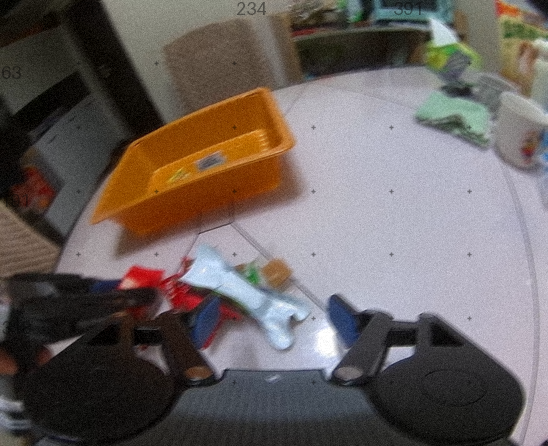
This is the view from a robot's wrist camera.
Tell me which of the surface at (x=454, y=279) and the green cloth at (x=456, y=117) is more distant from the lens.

The green cloth at (x=456, y=117)

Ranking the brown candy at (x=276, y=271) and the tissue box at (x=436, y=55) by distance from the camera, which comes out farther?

The tissue box

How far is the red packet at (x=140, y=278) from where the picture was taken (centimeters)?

24.0 cm

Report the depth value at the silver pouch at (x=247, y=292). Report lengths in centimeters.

20.3 cm

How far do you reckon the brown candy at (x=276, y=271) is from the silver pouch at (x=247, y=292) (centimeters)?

3.3 cm

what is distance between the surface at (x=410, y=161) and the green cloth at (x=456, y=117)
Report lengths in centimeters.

12.0 cm

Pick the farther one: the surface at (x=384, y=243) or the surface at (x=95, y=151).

The surface at (x=95, y=151)

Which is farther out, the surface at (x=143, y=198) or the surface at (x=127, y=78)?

The surface at (x=127, y=78)

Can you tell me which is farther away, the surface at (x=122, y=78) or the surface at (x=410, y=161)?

The surface at (x=122, y=78)

